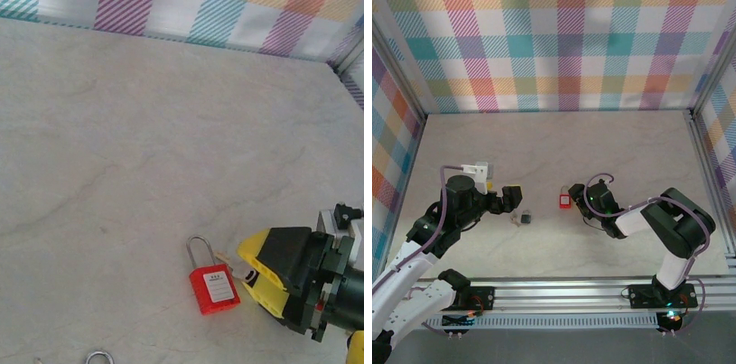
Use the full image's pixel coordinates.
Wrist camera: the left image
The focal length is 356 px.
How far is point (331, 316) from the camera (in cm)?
31.1
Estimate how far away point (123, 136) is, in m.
0.456
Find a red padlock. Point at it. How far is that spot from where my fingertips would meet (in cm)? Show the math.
Where the fingertips would meet: at (168, 352), depth ~ 9.3 cm
Red padlock: at (213, 286), depth ~ 36.3 cm
Forward = object depth - fingertip depth = 36.3 - 9.3 = 27.0 cm
Right of the fingertips ~ 4.8 cm
Down from the fingertips ~ 3.5 cm
Total distance = sqrt(forward**2 + right**2 + down**2) = sqrt(27.0**2 + 4.8**2 + 3.5**2) = 27.6 cm
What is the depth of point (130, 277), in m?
0.357
